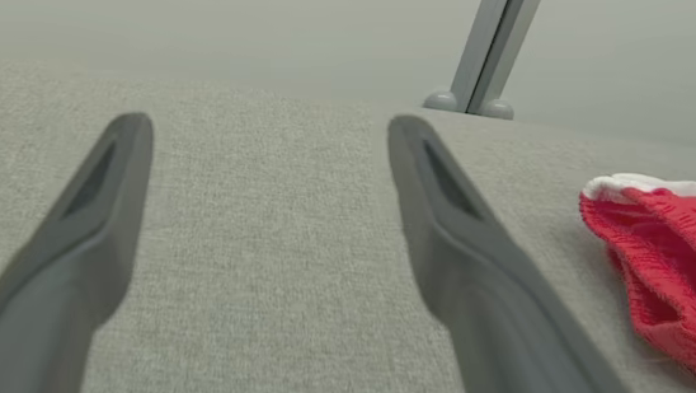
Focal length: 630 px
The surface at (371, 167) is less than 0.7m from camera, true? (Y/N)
Y.
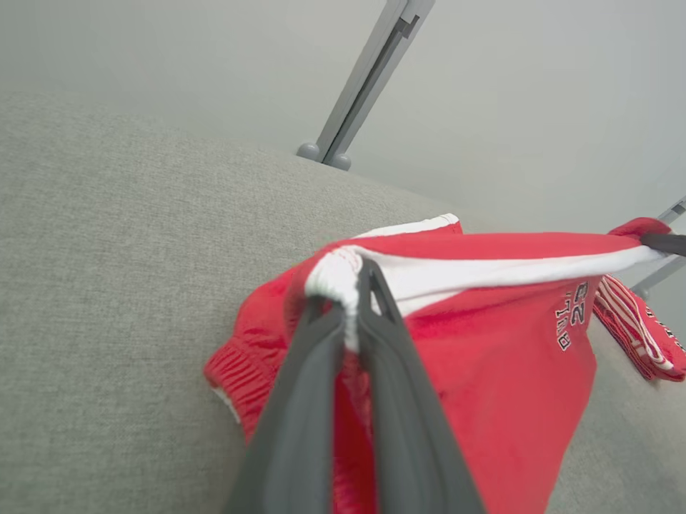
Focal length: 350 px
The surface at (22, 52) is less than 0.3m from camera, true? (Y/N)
N.
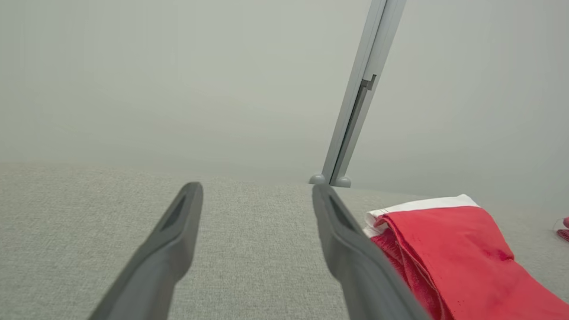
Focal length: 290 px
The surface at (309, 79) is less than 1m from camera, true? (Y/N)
Y.
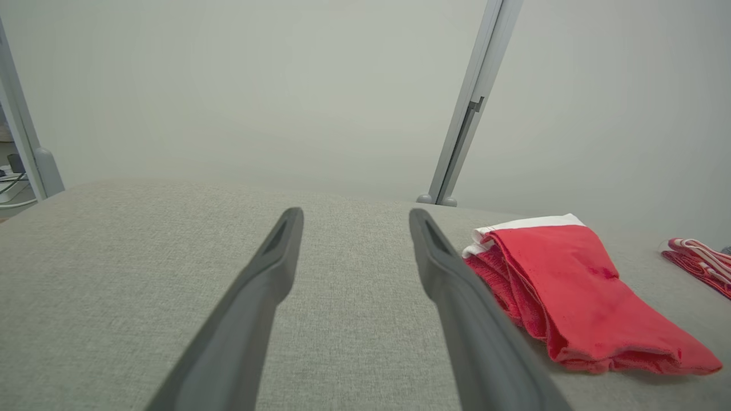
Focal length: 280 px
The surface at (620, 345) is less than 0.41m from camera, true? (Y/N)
Y.
